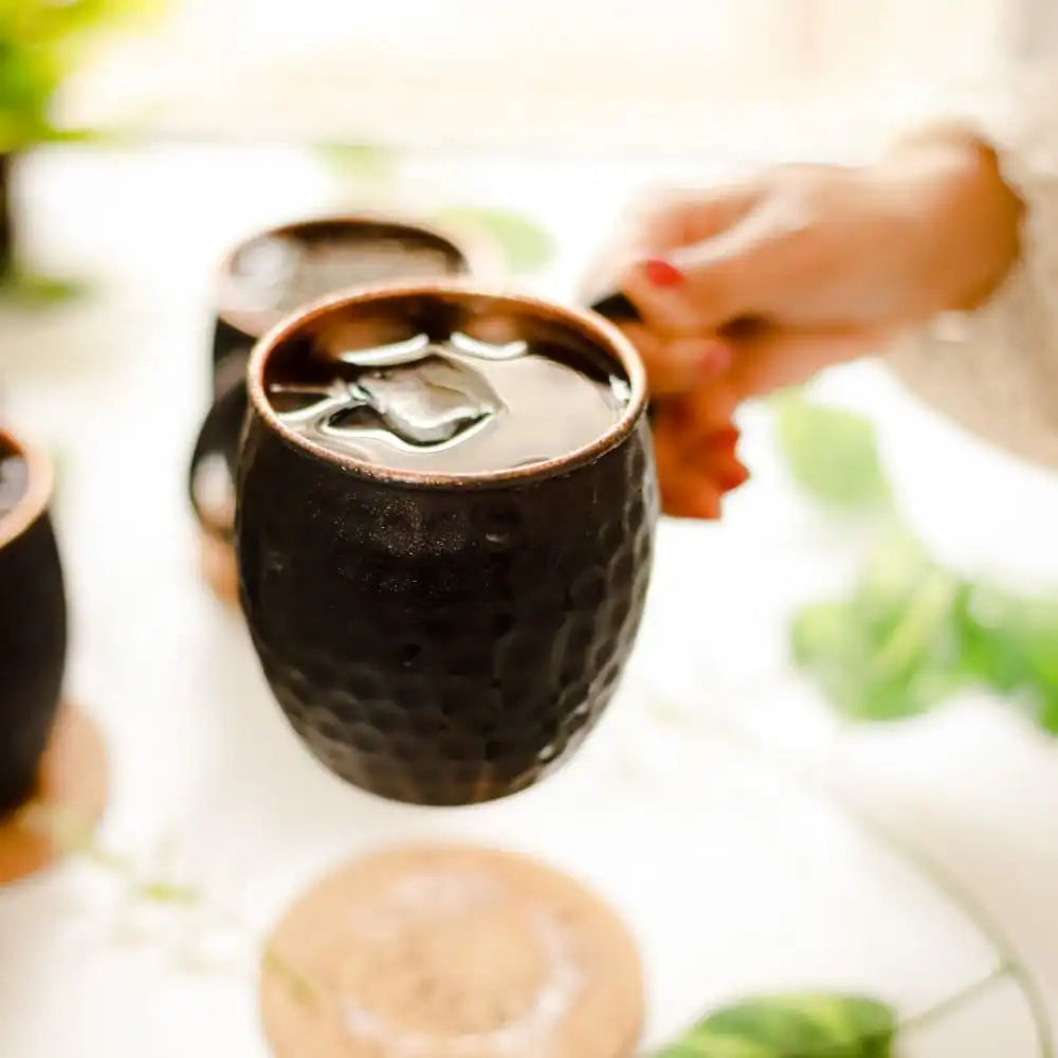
From the camera, how far is the black hammered copper mug near x=444, y=577?
436 mm.
is the surface at x=24, y=329 behind the copper mug rim near x=456, y=292 depth-wise
Yes.
distance camera the surface at x=332, y=891
546 mm.
distance camera the surface at x=99, y=561
638 mm.
